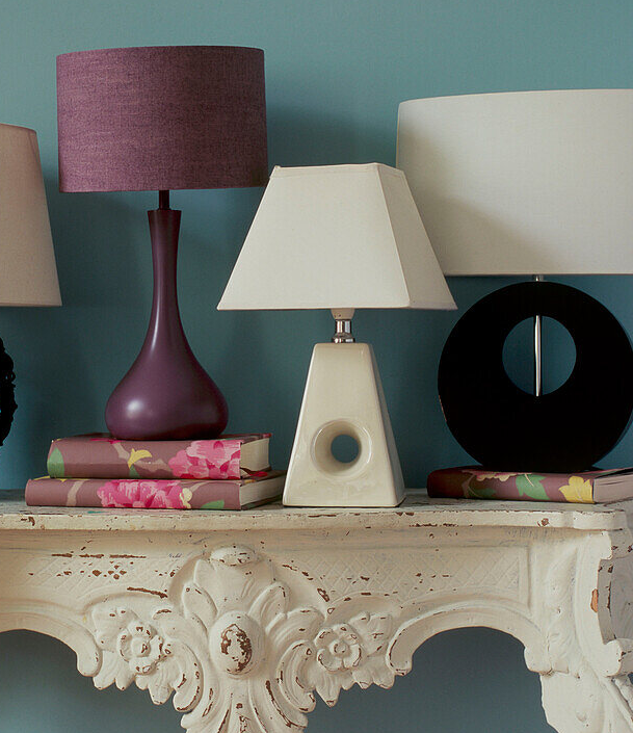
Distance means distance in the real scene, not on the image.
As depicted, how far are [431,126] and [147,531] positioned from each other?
550 mm

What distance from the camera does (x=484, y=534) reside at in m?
1.20

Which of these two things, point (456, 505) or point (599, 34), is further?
point (599, 34)

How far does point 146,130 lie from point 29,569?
0.50 m

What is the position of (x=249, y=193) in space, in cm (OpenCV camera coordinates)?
(-9, -23, 145)

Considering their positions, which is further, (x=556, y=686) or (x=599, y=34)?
(x=599, y=34)

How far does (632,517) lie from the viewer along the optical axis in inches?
48.7

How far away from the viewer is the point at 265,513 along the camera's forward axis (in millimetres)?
1169

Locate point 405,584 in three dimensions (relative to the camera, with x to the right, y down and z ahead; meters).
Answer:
(0.09, 0.23, 1.21)

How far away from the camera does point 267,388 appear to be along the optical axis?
57.7 inches

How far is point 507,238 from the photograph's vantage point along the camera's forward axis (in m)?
1.24

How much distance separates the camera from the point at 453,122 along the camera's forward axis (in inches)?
49.3

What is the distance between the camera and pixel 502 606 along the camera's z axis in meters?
1.22

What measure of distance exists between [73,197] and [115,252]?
94mm

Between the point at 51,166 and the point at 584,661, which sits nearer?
the point at 584,661

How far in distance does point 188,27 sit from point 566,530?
2.62 feet

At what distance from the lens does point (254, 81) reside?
1276mm

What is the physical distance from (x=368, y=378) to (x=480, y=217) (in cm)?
22

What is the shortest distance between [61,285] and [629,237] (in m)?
0.73

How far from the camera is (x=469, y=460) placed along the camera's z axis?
4.81 feet

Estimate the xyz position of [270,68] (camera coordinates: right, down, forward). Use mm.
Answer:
(-60, -391, 1447)
